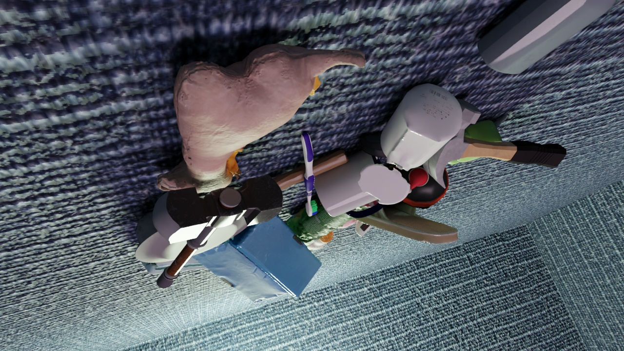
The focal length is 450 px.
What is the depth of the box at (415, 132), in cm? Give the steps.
Edges: (386, 163), (456, 98)
Real size across the line of sight ≈ 12.5 cm
Size in the image = √((456 − 386)² + (163 − 98)²) = 96 px
Distance from the camera = focal length × real size / size in the image = 450 × 12.5 / 96 = 58.6 cm
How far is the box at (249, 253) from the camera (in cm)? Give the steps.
Edges: (240, 233), (298, 296)
Real size across the line of sight ≈ 15.9 cm
Size in the image = √((298 − 240)² + (296 − 233)²) = 86 px
Distance from the camera = focal length × real size / size in the image = 450 × 15.9 / 86 = 83.2 cm
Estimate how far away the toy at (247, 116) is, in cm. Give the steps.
Edges: (161, 190), (323, 49)
Real size across the line of sight ≈ 21.8 cm
Size in the image = √((323 − 161)² + (190 − 49)²) = 215 px
Distance from the camera = focal length × real size / size in the image = 450 × 21.8 / 215 = 45.6 cm
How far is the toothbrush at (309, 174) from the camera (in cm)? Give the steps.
Edges: (306, 132), (311, 216)
Real size across the line of sight ≈ 12.0 cm
Size in the image = √((311 − 306)² + (216 − 132)²) = 84 px
Distance from the camera = focal length × real size / size in the image = 450 × 12.0 / 84 = 64.3 cm
